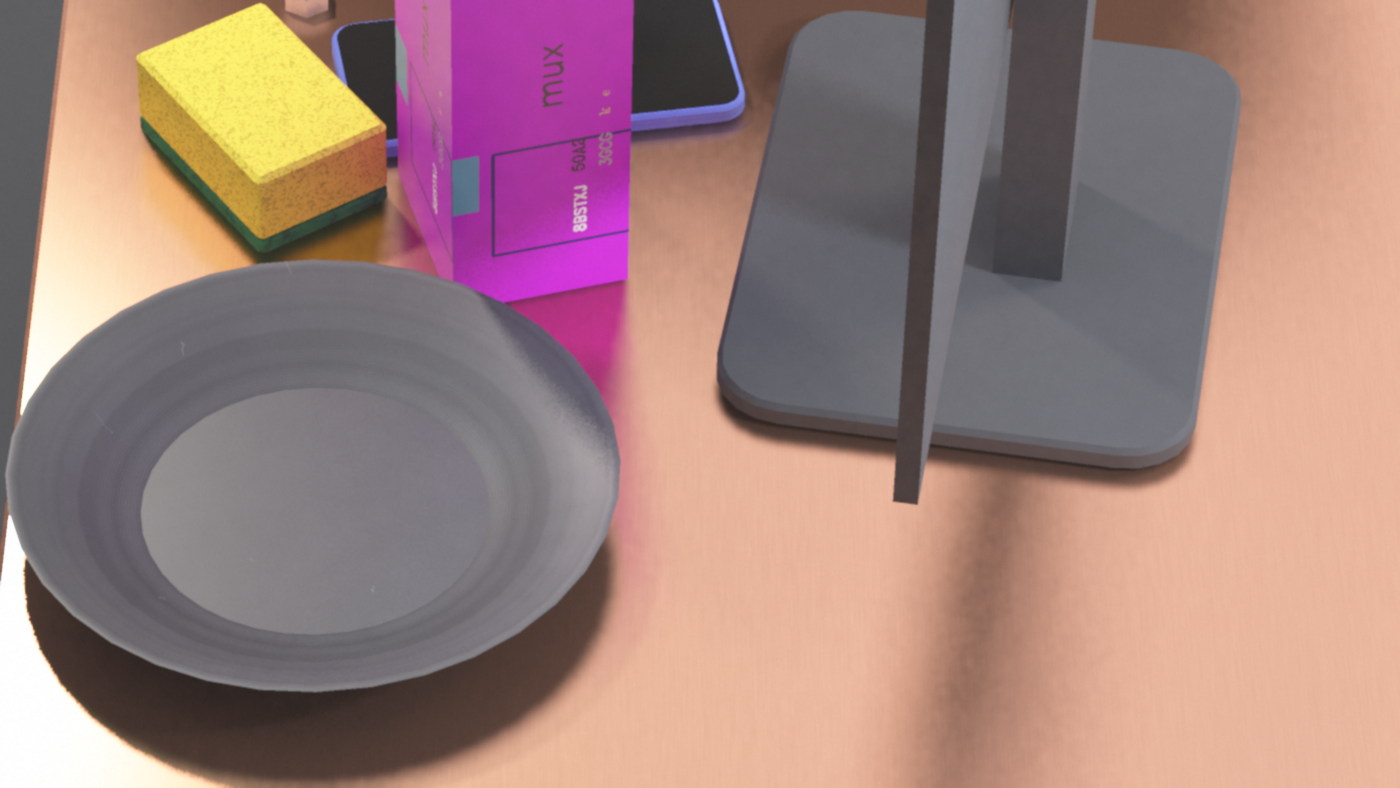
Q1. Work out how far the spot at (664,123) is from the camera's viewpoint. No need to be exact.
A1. ~7 ft

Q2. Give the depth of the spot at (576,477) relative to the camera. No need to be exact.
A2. ~6 ft

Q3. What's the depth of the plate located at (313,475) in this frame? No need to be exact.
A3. ~6 ft

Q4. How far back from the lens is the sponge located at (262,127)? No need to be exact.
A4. ~7 ft

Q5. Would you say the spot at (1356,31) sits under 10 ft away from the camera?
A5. yes

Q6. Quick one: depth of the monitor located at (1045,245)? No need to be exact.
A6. ~6 ft

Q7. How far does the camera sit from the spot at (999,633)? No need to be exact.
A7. ~6 ft

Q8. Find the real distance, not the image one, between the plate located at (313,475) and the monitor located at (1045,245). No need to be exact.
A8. ~1 ft

